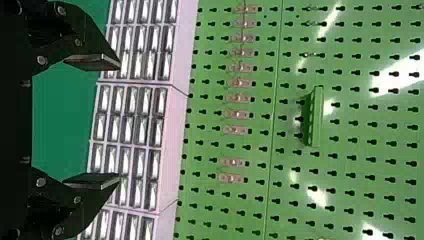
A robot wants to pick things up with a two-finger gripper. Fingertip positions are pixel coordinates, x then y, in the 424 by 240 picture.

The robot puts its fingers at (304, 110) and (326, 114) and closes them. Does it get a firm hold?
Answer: Yes

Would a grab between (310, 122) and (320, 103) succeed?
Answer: No

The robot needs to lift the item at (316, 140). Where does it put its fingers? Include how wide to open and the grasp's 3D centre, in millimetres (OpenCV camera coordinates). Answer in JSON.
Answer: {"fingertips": [[304, 116], [325, 119]], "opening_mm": 56, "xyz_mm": [284, -12, 600]}

